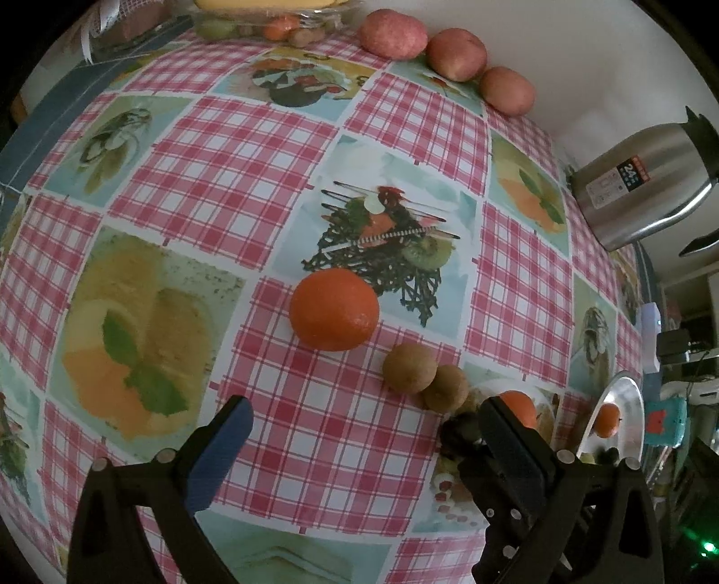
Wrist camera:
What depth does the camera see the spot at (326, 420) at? 13.0 cm
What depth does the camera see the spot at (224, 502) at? 10.4 cm
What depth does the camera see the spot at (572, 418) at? 18.3 cm
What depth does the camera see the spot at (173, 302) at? 11.7 cm
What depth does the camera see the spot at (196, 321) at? 12.0 cm
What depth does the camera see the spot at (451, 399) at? 13.1 cm
